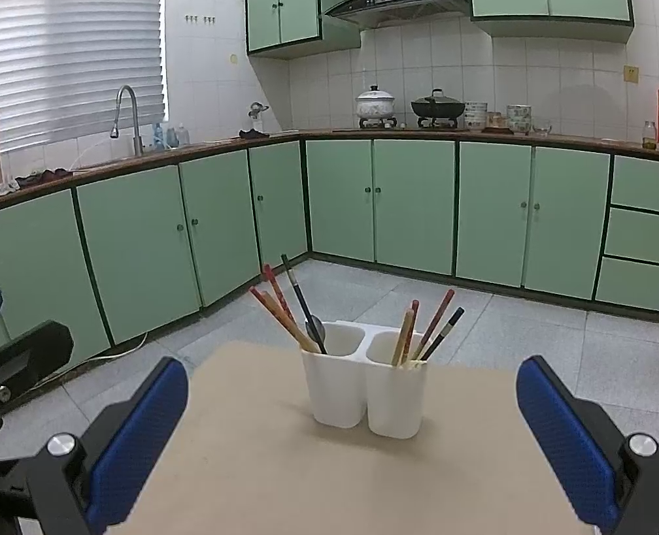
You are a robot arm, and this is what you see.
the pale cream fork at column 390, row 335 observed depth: pale cream fork not found
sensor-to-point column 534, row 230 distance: 1.67 meters
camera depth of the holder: 0.47 meters
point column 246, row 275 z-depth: 2.08 meters
